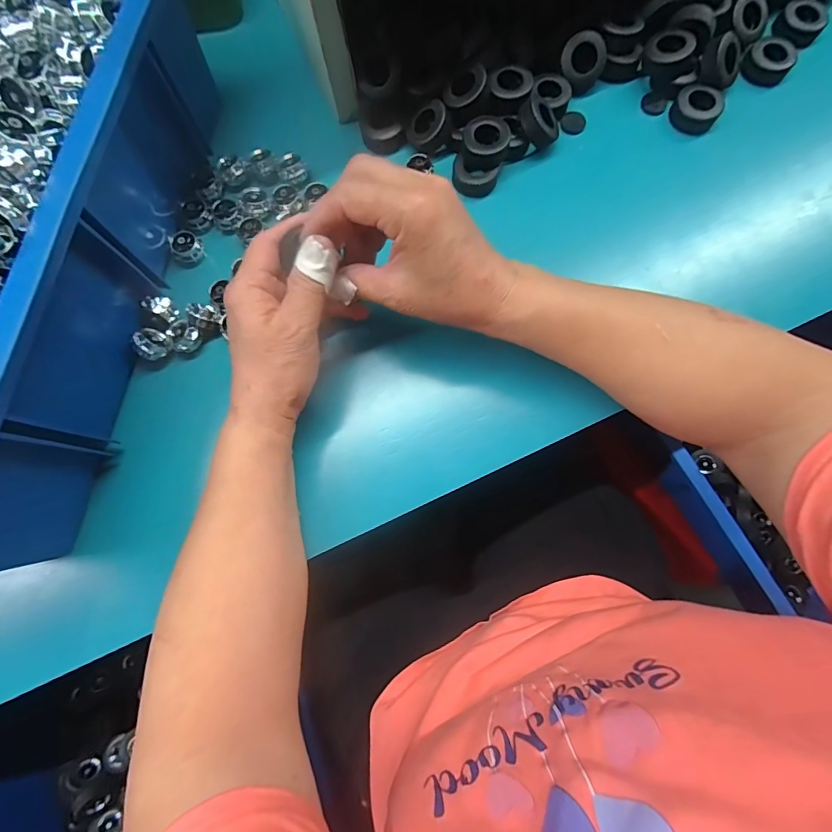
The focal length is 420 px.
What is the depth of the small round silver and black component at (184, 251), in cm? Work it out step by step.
Edges: (186, 230), (186, 267)
True span ≈ 3.0 cm
Span in the image = 267 - 230 = 37 px
Depth = focal length × true span / span in the image = 420 × 3.0 / 37 = 34.1 cm
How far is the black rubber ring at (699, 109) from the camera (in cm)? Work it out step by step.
Edges: (669, 109), (723, 109)
True span ≈ 4.6 cm
Span in the image = 723 - 669 = 54 px
Depth = focal length × true span / span in the image = 420 × 4.6 / 54 = 35.8 cm
